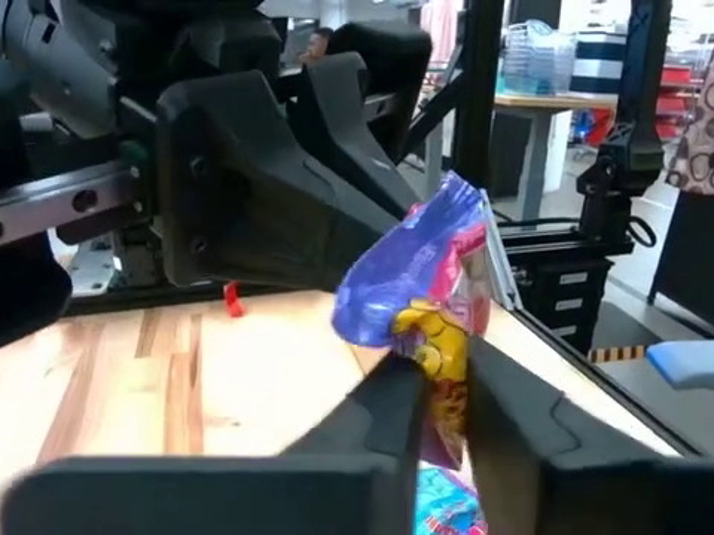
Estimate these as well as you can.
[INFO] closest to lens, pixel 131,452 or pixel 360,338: Pixel 360,338.
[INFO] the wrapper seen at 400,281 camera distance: 3.9 in.
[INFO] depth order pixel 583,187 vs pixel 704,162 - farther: Pixel 704,162.
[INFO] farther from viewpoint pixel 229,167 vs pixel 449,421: Pixel 229,167.
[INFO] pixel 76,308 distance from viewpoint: 19.2 in.
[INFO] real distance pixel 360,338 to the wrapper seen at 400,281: 0.6 in.
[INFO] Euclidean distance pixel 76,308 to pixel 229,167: 17.2 in.
